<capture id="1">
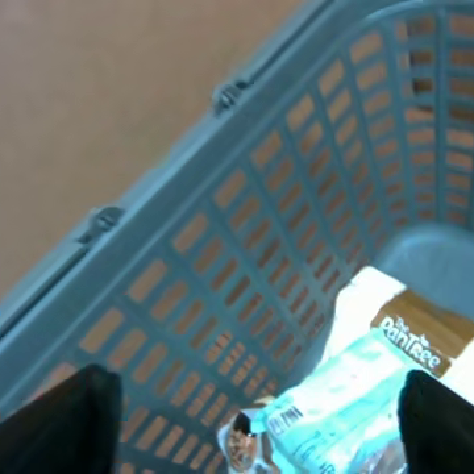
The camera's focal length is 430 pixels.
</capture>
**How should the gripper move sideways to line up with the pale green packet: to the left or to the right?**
right

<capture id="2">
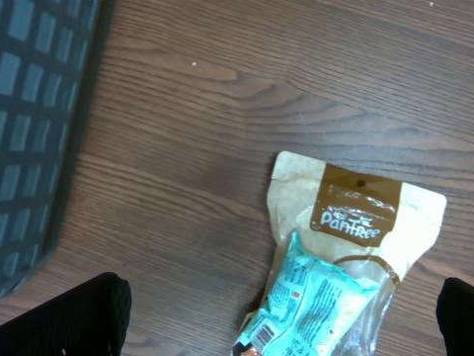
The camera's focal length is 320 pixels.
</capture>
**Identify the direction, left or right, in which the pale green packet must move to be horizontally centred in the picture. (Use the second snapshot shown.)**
left

